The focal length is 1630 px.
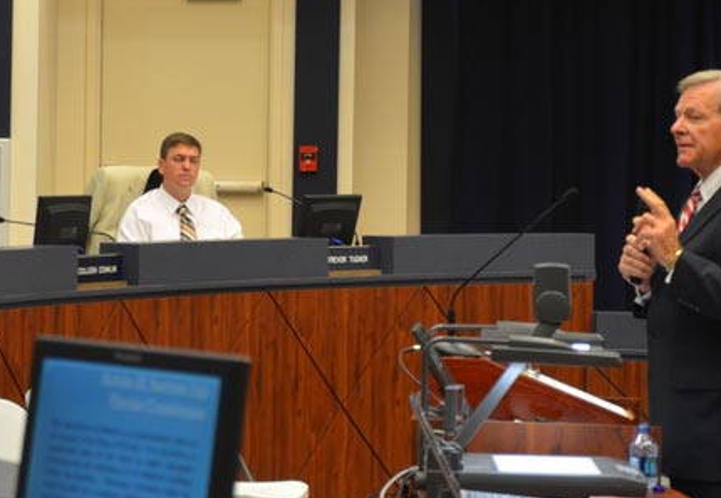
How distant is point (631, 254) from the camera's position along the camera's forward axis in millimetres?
3647

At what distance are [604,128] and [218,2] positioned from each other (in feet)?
8.87

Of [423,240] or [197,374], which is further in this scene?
[423,240]

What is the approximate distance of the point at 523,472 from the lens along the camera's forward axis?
319cm

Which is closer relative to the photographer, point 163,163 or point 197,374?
point 197,374

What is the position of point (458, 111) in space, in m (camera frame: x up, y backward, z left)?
(0.88, -10.37, -0.63)

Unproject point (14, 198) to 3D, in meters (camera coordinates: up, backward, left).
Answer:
(0.26, -8.57, 1.82)

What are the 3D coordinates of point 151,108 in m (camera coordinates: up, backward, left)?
(0.82, -9.46, 1.21)

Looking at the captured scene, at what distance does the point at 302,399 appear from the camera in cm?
606

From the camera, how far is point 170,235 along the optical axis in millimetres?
6856

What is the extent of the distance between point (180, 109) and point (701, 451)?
632 centimetres

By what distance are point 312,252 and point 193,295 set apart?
0.55 metres

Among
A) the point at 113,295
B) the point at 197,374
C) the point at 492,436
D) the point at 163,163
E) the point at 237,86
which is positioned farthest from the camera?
the point at 237,86

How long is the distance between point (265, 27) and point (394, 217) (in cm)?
144

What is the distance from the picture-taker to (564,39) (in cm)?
1039

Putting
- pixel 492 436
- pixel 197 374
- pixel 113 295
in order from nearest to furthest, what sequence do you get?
pixel 197 374, pixel 492 436, pixel 113 295

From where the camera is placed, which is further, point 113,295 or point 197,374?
point 113,295

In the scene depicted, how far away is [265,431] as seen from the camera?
235 inches

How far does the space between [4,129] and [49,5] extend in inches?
35.7

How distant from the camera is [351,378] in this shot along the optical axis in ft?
20.2

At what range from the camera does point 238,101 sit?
9.40 m

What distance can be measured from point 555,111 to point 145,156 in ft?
8.98

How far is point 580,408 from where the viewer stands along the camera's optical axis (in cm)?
362
